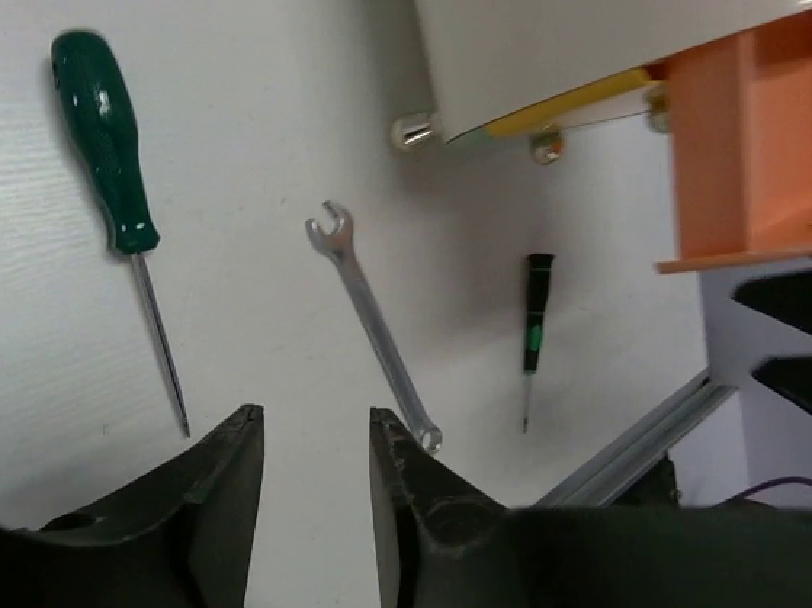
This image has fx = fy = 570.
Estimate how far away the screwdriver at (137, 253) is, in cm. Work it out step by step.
Real span ≈ 19.7 cm
Endpoints: (75, 31), (189, 436)
Span in pixels = sqrt((189 - 75)^2 + (436 - 31)^2) = 421 px
Distance from the camera = focal length * real span / span in pixels = 570 * 19.7 / 421 = 26.7 cm
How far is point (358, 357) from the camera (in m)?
0.37
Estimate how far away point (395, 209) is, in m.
0.38
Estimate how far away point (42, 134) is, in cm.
26.0
